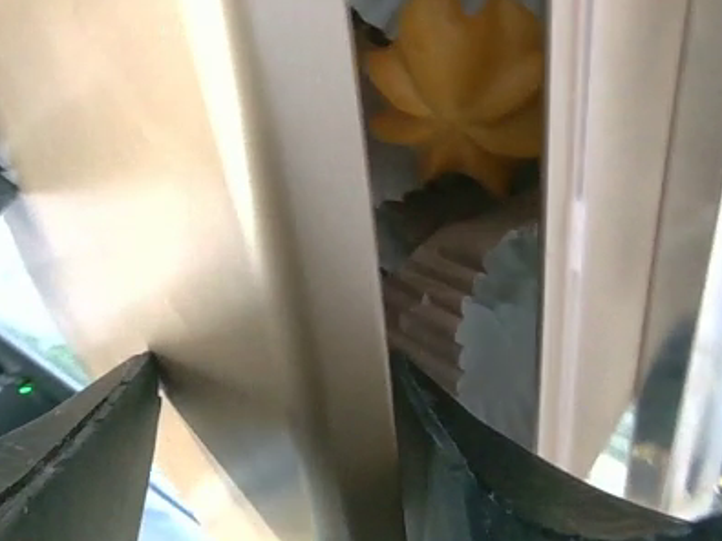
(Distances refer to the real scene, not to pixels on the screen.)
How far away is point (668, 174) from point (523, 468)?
0.092m

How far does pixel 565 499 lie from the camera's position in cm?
7.9

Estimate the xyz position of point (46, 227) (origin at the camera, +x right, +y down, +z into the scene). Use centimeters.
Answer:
(-8.3, -1.1, 18.4)

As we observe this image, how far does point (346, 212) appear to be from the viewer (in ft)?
0.290

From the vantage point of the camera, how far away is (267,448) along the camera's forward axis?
0.383 ft

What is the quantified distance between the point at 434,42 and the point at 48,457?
11.9 cm

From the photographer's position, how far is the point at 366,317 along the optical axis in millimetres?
97

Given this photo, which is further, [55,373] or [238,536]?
[55,373]

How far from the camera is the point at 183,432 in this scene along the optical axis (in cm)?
16.3

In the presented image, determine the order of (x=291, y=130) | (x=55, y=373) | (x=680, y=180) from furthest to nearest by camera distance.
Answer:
(x=55, y=373) → (x=680, y=180) → (x=291, y=130)

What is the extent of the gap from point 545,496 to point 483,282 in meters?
0.085

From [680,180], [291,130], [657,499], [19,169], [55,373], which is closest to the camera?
[291,130]

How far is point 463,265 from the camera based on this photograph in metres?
0.166

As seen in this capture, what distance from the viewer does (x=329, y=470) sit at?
0.343 feet

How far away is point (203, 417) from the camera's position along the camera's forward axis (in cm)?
14.3

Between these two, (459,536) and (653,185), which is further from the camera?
(653,185)

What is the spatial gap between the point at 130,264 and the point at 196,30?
0.071 m

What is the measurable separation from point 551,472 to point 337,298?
0.111ft

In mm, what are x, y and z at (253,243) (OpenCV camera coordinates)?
(-13, -3, 87)

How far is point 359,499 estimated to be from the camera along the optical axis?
109mm

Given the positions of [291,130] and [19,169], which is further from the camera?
[19,169]

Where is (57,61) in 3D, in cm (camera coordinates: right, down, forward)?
(-5.0, -3.5, 11.6)

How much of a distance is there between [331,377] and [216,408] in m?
0.043
